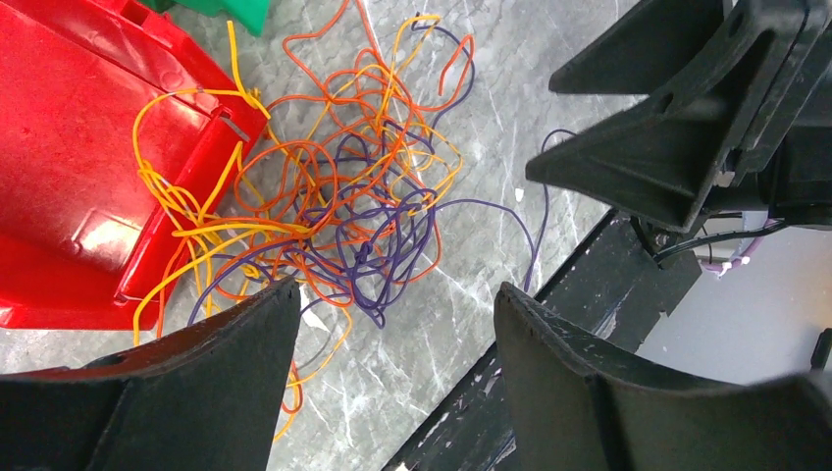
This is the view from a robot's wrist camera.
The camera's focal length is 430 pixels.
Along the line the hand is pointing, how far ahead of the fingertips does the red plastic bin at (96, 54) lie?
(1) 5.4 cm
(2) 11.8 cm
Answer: 2
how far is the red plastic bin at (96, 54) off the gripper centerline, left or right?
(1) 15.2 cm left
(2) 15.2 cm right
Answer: 1
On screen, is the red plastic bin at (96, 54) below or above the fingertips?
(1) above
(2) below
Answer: 1
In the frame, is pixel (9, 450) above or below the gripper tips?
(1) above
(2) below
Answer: 2
